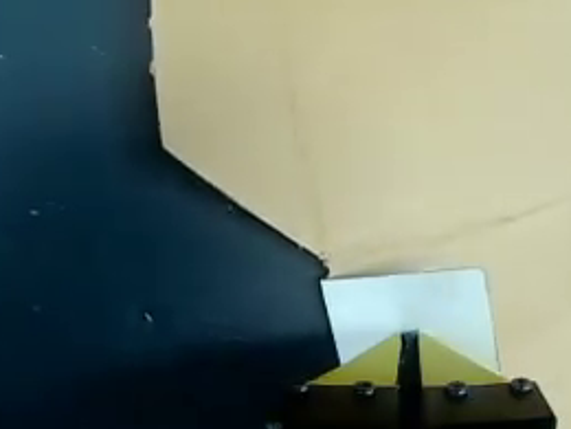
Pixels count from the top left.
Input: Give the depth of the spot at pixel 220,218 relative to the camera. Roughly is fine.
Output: 12 cm
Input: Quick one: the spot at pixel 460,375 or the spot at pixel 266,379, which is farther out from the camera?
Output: The spot at pixel 266,379
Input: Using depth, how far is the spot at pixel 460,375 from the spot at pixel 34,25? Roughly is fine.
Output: 15 cm
